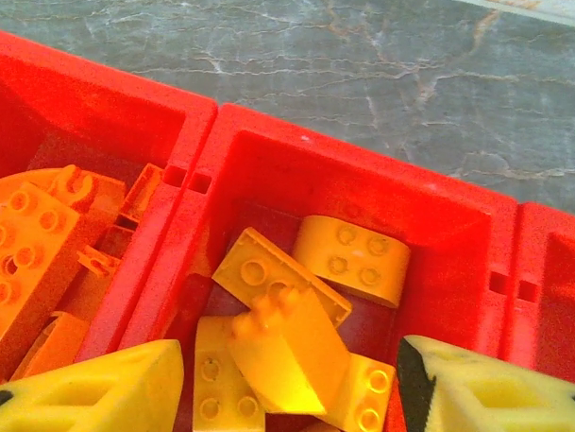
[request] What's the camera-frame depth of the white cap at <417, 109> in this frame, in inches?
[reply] can't see any white cap
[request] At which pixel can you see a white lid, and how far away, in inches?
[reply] not in frame
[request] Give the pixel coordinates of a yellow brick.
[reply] <292, 346>
